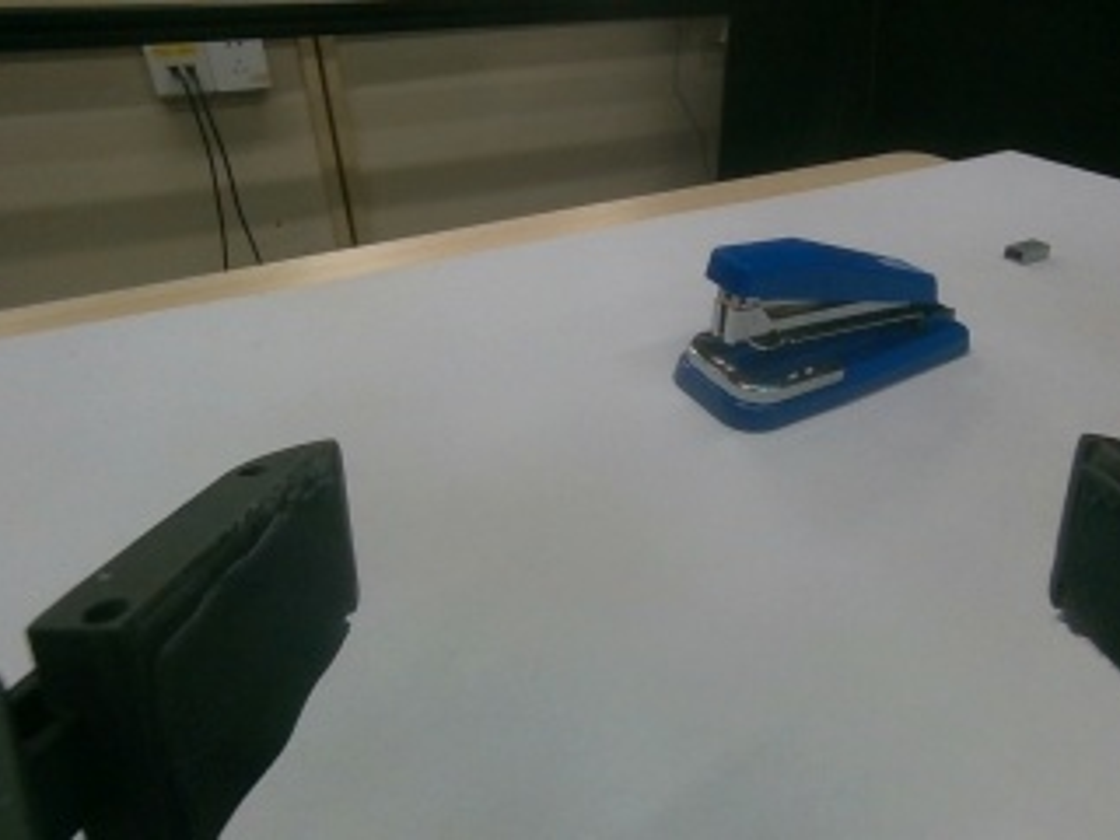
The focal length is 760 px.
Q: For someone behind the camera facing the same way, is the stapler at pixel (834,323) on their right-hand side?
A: Yes.
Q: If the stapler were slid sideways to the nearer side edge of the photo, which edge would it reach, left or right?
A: Right.
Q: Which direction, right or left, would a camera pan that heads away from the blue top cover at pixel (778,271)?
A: Left.
